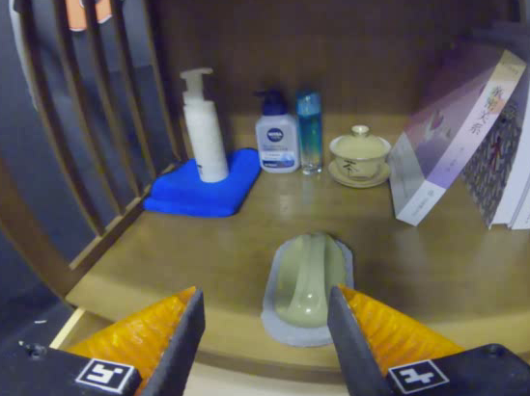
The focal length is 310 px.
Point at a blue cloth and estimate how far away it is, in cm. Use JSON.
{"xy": [184, 196], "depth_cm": 40.0}
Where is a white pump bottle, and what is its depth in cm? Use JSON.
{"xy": [198, 106], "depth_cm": 40.0}
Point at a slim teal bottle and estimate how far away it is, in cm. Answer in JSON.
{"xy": [309, 99], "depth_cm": 39.6}
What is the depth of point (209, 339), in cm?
21.9
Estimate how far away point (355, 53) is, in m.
0.381
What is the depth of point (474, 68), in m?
0.252
